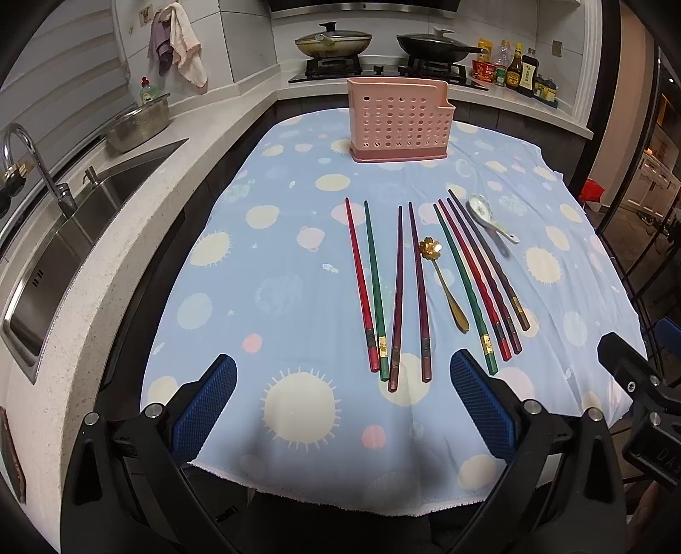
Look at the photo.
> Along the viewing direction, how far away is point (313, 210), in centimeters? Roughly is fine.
Somewhere near 35 cm.
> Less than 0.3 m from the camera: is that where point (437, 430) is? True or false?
true
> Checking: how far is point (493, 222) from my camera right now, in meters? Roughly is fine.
Close to 0.31 m.
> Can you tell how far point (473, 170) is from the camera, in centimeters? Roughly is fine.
Estimated at 41 cm.
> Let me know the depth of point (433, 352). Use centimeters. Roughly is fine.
I'd say 22 cm.
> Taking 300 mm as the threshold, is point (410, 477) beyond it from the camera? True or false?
false
